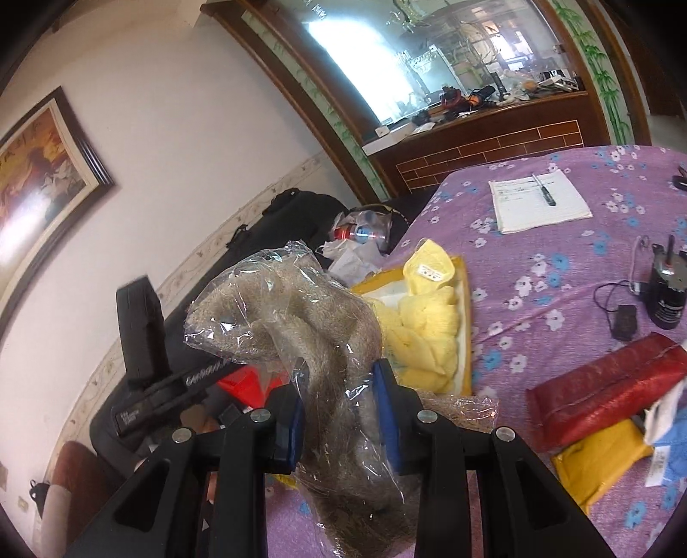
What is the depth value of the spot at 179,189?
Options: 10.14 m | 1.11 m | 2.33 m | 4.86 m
1.11 m
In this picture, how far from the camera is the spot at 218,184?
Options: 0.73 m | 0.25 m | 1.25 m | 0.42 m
1.25 m
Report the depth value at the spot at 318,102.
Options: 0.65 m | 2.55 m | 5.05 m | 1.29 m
1.29 m
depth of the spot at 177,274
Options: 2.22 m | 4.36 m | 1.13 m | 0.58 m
1.13 m
